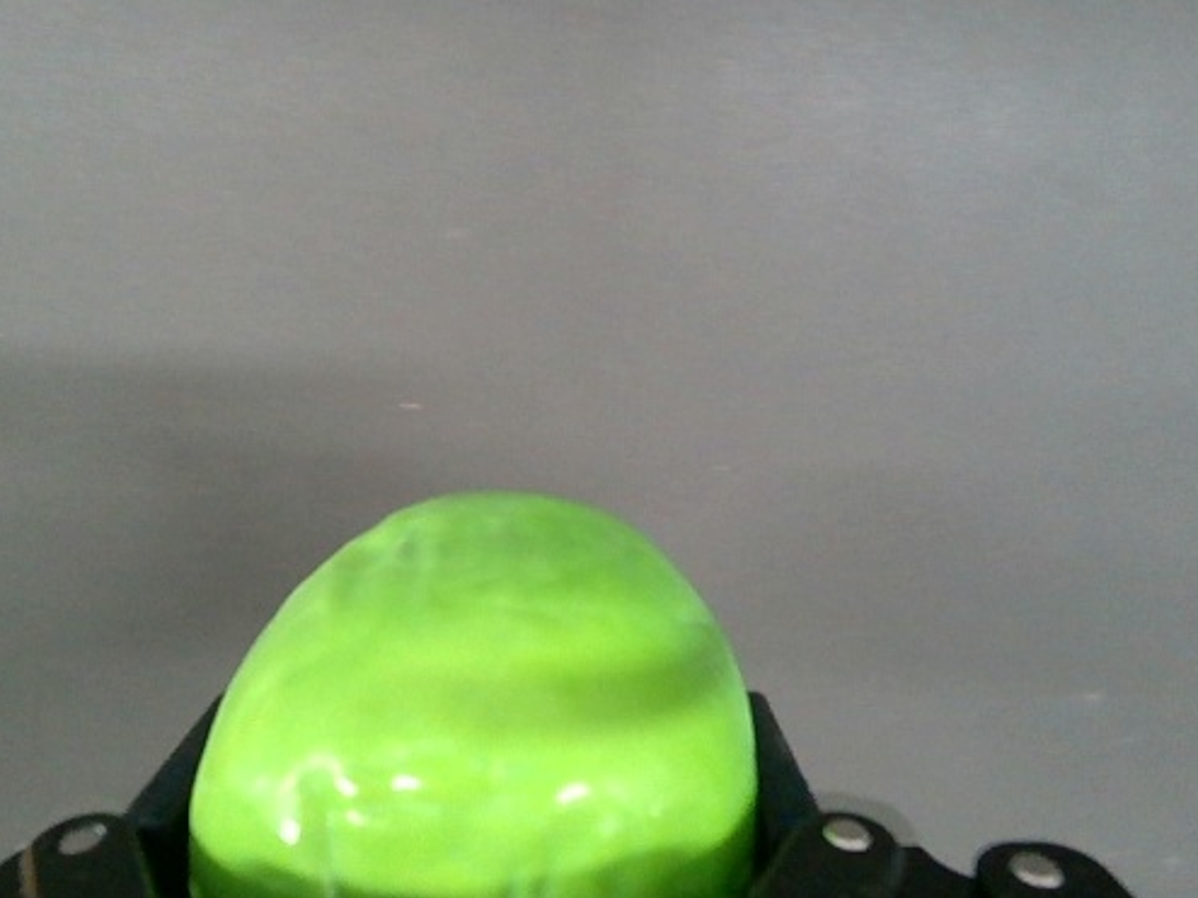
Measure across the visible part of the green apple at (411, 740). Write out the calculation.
Real size ≈ 7.3 cm
Edge pixels: (209, 740), (751, 740)
Size in pixels = 751 - 209 = 542 px
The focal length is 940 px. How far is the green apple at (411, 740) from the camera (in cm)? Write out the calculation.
Depth = focal length × real size / size in pixels = 940 × 7.3 / 542 = 12.7 cm
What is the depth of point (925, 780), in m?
0.379
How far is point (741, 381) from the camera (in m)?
0.340
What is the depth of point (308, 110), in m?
0.319
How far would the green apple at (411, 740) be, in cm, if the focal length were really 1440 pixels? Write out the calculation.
Depth = focal length × real size / size in pixels = 1440 × 7.3 / 542 = 19.4 cm
